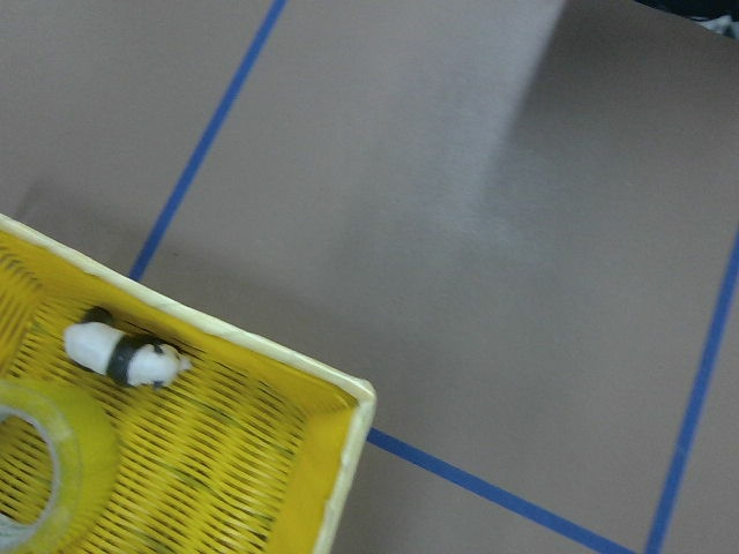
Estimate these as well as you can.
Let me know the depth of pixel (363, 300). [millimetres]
400 millimetres

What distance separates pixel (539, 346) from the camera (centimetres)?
39.6 centimetres

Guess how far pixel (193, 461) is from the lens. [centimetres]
37.1 centimetres

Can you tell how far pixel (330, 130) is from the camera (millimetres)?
423 millimetres

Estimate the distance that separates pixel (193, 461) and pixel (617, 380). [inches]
12.2 inches

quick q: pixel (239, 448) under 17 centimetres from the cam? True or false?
false

